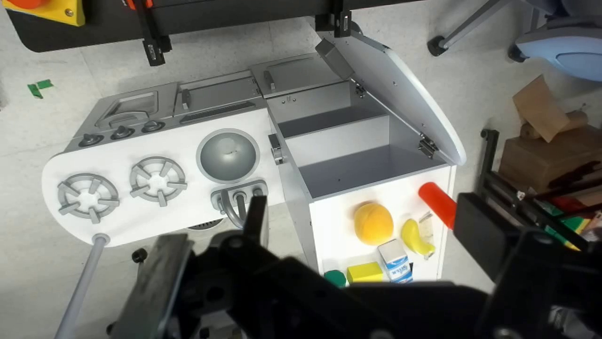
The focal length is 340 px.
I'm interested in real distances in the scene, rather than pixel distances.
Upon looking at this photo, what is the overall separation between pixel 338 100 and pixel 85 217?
0.76 m

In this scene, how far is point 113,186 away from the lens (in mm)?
884

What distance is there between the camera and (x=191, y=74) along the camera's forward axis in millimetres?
1205

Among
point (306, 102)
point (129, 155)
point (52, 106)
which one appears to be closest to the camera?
point (129, 155)

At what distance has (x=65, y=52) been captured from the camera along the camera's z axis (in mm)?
1072

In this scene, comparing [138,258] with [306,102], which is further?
[138,258]

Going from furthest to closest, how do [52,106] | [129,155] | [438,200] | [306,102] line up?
[52,106] > [306,102] > [129,155] > [438,200]

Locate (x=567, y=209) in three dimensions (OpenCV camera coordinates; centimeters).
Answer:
(112.1, 16.6, 145.7)

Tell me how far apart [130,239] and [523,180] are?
5.502ft

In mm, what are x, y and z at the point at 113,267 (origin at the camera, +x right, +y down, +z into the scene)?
(-850, 439, 1558)

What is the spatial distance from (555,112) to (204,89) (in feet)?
4.99

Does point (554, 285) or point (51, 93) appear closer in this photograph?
point (554, 285)

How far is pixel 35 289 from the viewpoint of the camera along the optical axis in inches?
59.38

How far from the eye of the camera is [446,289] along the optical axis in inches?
3.75

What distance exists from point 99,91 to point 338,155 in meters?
0.84

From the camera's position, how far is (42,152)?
47.56 inches

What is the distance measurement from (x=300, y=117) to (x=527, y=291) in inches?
37.71

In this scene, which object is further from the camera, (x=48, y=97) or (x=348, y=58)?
(x=48, y=97)

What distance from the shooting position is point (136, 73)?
45.41 inches

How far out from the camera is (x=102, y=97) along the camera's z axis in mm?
1162

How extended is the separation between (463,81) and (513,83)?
0.26m

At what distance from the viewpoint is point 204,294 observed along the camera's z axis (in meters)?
0.11

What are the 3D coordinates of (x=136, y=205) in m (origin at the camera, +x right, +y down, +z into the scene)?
(-0.446, 0.094, 0.928)
